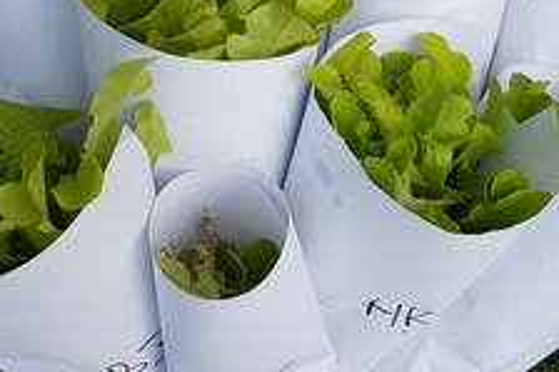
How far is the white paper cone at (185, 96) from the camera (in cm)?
74.1
